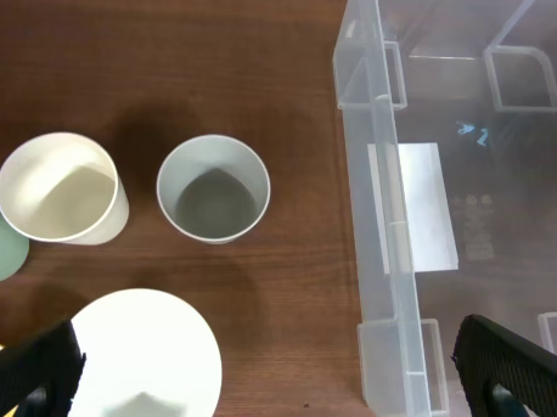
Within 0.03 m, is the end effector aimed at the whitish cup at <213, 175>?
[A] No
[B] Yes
A
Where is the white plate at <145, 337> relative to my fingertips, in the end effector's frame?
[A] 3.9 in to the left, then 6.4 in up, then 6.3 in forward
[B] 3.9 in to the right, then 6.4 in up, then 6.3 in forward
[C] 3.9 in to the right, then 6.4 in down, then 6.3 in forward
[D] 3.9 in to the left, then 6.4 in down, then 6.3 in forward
D
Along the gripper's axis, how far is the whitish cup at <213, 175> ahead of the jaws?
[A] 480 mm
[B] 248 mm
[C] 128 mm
B
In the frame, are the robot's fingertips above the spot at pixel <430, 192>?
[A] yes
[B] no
B
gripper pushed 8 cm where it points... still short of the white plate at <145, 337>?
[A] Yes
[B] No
A
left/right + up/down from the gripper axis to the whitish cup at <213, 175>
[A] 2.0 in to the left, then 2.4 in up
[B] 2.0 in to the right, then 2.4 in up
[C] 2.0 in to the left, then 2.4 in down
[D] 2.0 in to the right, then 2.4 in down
C
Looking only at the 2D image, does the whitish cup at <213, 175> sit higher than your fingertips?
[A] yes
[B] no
A
